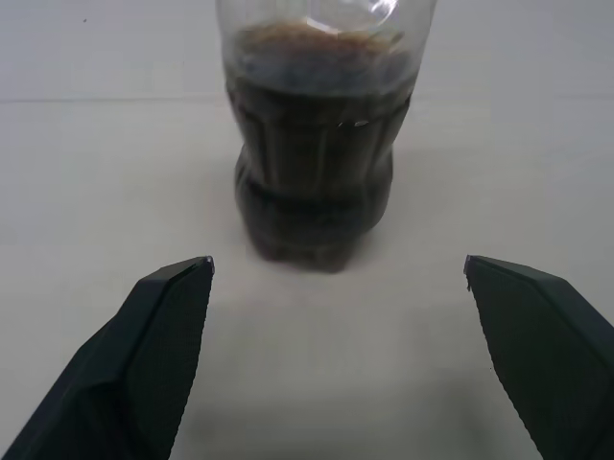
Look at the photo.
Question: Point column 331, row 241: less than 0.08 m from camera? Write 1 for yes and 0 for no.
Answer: 0

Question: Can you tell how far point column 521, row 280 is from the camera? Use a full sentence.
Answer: In this image, the depth of point column 521, row 280 is roughly 0.078 m.

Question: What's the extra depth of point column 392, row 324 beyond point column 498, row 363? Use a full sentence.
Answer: Point column 392, row 324 is more remote from the camera than point column 498, row 363 by 0.028 m.

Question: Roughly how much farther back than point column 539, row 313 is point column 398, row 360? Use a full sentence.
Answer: Measured from the camera, point column 398, row 360 sits behind point column 539, row 313 by 0.030 m.

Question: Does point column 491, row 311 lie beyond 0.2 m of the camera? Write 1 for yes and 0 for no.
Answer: 0

